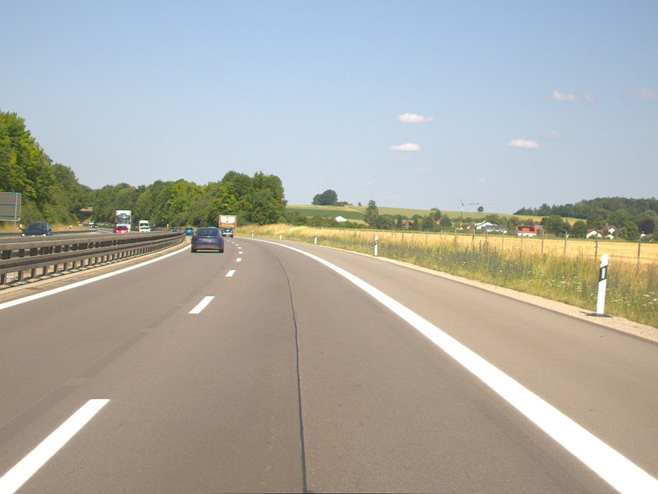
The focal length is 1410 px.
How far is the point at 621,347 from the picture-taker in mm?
17700

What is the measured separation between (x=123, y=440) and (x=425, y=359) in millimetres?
6510

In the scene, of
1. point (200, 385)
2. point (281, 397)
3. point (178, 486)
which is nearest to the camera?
point (178, 486)

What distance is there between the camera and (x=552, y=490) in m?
8.16

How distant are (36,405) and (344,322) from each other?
34.0ft

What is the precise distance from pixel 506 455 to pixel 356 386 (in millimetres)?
3941

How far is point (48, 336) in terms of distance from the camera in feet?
60.5

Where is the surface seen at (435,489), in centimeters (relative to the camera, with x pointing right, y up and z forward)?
(61, -138, 812)

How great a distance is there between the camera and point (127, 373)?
46.3 feet

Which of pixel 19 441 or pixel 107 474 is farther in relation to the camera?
pixel 19 441

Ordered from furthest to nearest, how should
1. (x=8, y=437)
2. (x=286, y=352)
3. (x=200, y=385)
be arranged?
(x=286, y=352), (x=200, y=385), (x=8, y=437)

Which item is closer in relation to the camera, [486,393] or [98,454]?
[98,454]

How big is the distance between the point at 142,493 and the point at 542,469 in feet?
8.43

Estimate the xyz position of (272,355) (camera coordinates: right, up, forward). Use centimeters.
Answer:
(-64, -124, 1611)

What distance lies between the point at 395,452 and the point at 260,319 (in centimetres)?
1244

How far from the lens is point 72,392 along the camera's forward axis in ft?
41.1

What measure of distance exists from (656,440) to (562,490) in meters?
2.28

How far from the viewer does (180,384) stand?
1320 centimetres

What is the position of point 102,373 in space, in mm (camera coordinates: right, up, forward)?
(-2277, -1264, 14129)

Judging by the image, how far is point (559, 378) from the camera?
46.0 ft

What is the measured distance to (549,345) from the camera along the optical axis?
17.9 m

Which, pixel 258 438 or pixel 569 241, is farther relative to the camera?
pixel 569 241

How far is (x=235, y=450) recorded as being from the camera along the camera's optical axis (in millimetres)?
9456
